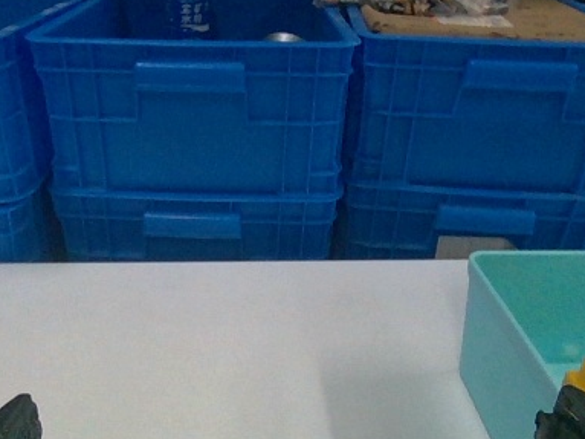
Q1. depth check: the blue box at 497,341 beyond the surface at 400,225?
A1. No

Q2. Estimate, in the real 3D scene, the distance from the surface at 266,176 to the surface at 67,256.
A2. 26.2 cm

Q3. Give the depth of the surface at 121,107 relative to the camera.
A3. 59.3 cm

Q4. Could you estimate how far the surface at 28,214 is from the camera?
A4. 61.1 cm

